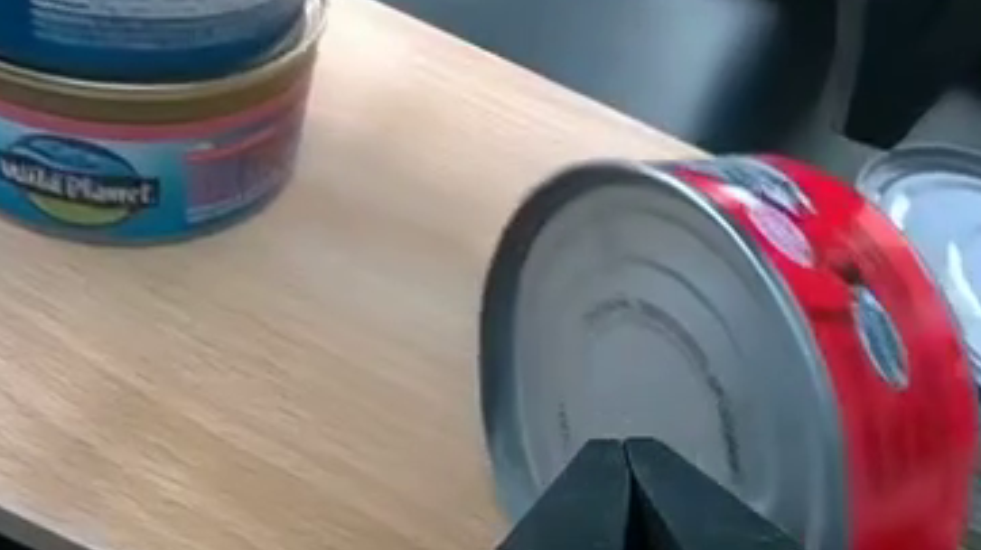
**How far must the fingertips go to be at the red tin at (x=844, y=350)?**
~3.0 centimetres

